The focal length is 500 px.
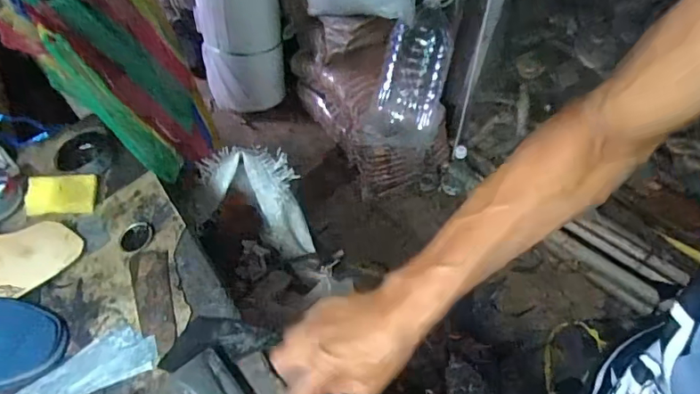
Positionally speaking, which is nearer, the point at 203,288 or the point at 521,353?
the point at 203,288

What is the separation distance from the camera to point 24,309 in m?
0.57

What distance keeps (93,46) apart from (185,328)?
384mm

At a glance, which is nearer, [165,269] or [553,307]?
[165,269]

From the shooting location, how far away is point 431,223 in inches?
62.26

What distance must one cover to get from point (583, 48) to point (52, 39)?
128.0cm

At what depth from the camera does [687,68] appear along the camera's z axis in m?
0.28

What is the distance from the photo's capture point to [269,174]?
0.84 metres

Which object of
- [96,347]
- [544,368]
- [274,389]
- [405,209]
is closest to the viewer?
[274,389]

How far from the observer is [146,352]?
539 millimetres

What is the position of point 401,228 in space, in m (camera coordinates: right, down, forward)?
(0.162, 0.100, 1.577)

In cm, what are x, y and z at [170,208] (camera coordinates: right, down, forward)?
(-23.3, 1.4, 64.8)

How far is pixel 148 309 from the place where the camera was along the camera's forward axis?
1.874 feet

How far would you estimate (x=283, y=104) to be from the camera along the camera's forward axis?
197.2 cm

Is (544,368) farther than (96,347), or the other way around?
(544,368)

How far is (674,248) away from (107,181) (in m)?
1.38

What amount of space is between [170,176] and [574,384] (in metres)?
1.11

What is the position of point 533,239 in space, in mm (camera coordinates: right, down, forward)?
(150, 35, 409)

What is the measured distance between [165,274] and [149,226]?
0.08 m

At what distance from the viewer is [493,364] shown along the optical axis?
1320mm

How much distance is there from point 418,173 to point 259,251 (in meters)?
0.84

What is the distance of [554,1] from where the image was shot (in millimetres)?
1401

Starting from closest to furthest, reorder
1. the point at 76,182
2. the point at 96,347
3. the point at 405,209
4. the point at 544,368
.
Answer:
1. the point at 96,347
2. the point at 76,182
3. the point at 544,368
4. the point at 405,209
